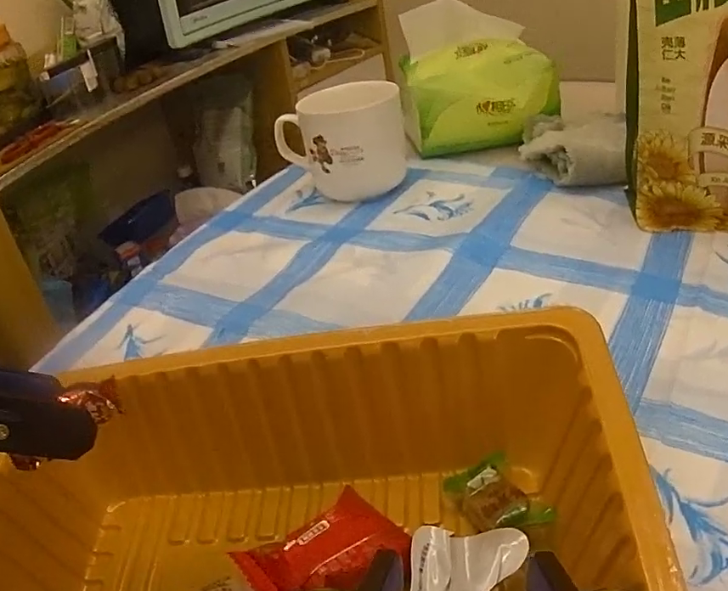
Between the surface at 361,424 and the surface at 626,481, what's the distance? Report lengths in cm. A rough figure will do. roughly 12 centimeters
Distance of the surface at 562,481 from the lens? Report lengths in cm. A rough figure will do. Its depth is about 23 centimeters.
Distance from camera to the surface at 262,293 minus distance to the surface at 361,424: what is it? Report lengths in cm. A rough figure will do. 16 centimeters, approximately.
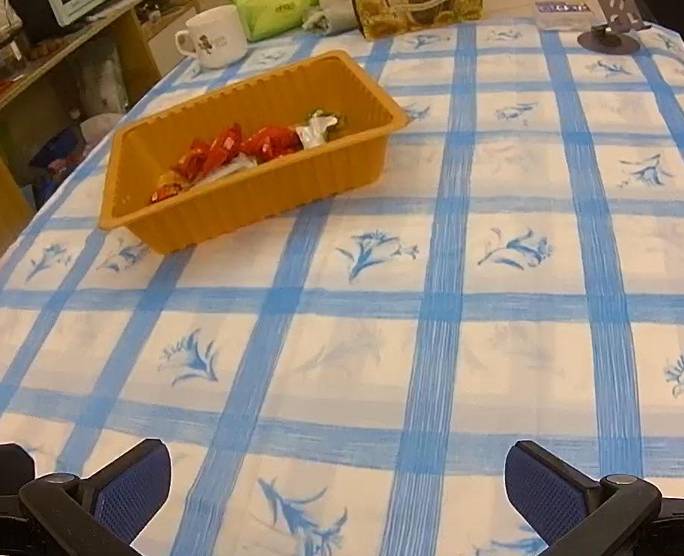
Between the surface at 238,415 and the surface at 201,539, what's the distance? Report lengths in cm. A rough figure will do. roughly 9 centimeters
Distance of the surface at 206,363 from the lens? Report lengths in cm. A rough figure will do. Its depth is about 39 centimeters.
Distance from camera to the surface at 109,361 minus distance to the surface at 502,442: what is it? Report lengths in cm. A rough figure will do. 11 centimeters, approximately.
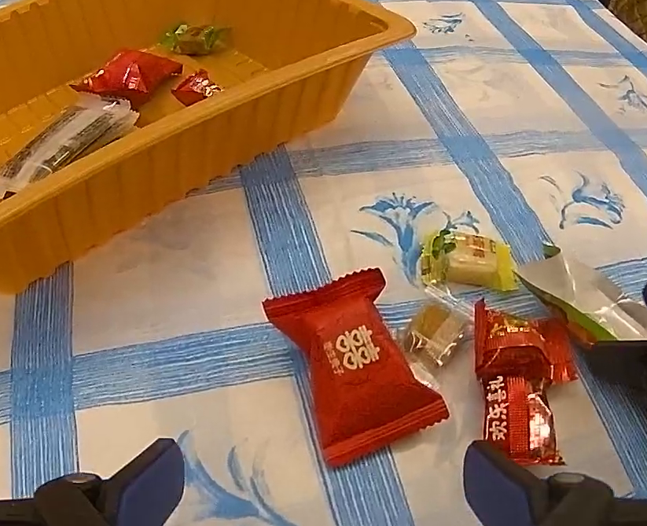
Between the surface at 371,90 and the surface at 314,247, what's the distance? Report lengths in cm. A rough figure will do. roughly 15 centimeters
Distance of the surface at 508,435 from the lens? Report lengths in cm. A rough figure will do. Its depth is about 20 centimeters.
Distance from camera to the surface at 333,82 minus distance to the surface at 594,524: what is it? Report lengths in cm. A rough figure will do. 23 centimeters, approximately.
